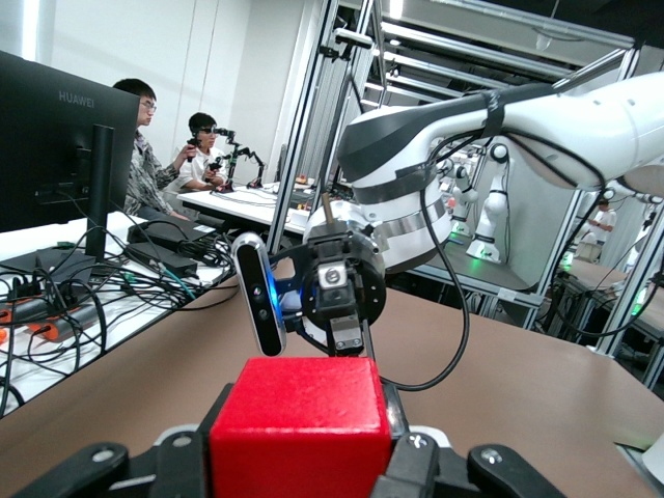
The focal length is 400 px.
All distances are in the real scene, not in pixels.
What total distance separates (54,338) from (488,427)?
2.500 feet

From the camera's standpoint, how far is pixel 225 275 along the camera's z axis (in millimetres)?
1175

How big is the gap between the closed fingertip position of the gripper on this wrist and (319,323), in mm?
169

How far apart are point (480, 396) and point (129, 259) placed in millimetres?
905

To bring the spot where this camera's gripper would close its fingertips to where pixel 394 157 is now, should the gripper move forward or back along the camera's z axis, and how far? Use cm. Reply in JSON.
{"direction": "forward", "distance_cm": 24.2}

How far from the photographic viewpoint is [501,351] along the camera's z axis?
1098 mm

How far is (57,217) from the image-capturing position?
34.84 inches

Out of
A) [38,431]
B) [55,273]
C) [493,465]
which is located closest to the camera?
[493,465]

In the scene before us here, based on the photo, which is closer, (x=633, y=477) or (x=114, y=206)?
(x=633, y=477)

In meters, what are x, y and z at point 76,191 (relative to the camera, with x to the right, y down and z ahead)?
(-0.599, -0.143, 0.921)

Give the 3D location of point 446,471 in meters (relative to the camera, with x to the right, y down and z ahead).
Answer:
(0.030, 0.059, 0.108)

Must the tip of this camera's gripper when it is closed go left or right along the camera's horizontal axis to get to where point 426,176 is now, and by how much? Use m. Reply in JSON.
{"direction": "right", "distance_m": 0.104}

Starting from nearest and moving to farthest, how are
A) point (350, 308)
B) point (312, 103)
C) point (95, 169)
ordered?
point (350, 308)
point (95, 169)
point (312, 103)

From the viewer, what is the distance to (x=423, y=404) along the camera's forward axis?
0.746 m

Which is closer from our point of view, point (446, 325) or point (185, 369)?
point (185, 369)

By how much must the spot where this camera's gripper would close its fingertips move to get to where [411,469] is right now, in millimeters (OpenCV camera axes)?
(30, -8, -63)

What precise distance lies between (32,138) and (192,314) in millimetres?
460

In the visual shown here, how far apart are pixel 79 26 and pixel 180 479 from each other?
306.2 centimetres

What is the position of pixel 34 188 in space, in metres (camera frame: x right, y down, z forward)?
(-0.610, -0.132, 0.808)

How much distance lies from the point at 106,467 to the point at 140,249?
105.7 cm

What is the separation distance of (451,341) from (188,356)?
0.682m

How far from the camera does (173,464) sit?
4.04 inches

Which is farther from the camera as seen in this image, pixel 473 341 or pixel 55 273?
pixel 473 341

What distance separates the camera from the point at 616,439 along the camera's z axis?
0.797 meters

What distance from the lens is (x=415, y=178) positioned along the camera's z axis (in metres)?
0.408

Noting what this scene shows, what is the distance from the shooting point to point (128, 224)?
4.233 ft

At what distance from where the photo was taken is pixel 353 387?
0.139 metres
